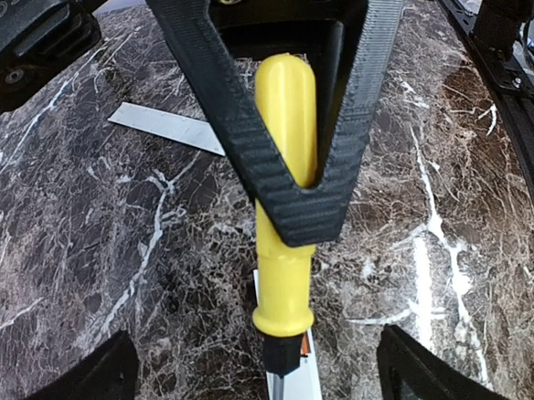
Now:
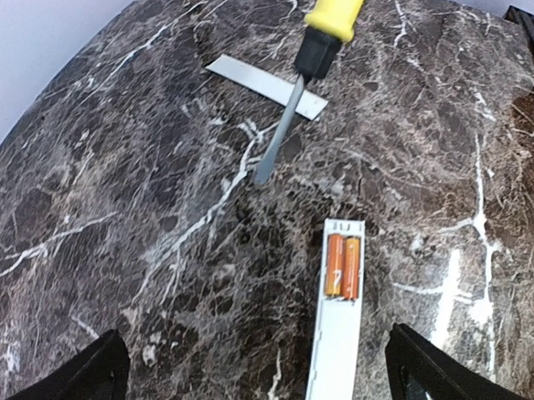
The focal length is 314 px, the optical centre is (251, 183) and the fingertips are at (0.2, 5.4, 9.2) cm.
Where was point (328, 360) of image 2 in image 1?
out of view
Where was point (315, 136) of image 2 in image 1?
[230, 173]
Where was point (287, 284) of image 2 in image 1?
[230, 348]
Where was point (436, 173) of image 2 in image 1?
[374, 182]
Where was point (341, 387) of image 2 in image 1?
out of view
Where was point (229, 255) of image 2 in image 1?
[161, 327]
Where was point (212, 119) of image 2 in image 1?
[119, 177]
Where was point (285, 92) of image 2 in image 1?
[192, 131]
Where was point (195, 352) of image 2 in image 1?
out of view
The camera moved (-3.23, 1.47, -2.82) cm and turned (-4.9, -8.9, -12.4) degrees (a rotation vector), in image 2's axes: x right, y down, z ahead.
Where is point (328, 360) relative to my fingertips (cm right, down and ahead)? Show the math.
In image 1: out of view, so can't triangulate
Depth by eye ≈ 17.1 cm
Right of the camera ≈ 4.8 cm
Down from the camera ≈ 11.1 cm
From the fingertips = (right, down, depth) - fingertips = (4.8, 11.1, 17.1) - (0.2, 5.4, 9.2) = (4.6, 5.7, 7.9) cm
Would closing now pinch that exact spot? no
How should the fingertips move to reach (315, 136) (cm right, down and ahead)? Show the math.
In image 1: (230, 173)
Lens distortion: small
Corrected for the turn = (230, 173) rotated by (4.9, 8.9, 12.4) degrees = (284, 147)
Disparity in x = 284 - 315 = -31 px
Pixels from centre = 284 - 251 = 33 px
Depth = (focal length · move right - pixels from centre · move ahead) / disparity = (314 · (-3.23) - 33 · (-2.82)) / (-31) = (-1014.22 - (-93.06)) / (-31) = -921.16 / (-31) = 29.7 cm
Right of the camera ≈ 6.2 cm
Down from the camera ≈ -4.5 cm
From the fingertips = (right, down, depth) - fingertips = (6.2, -4.5, 29.7) - (0.2, 5.4, 9.2) = (6.0, -9.9, 20.5) cm
Would closing now pinch that exact spot? no
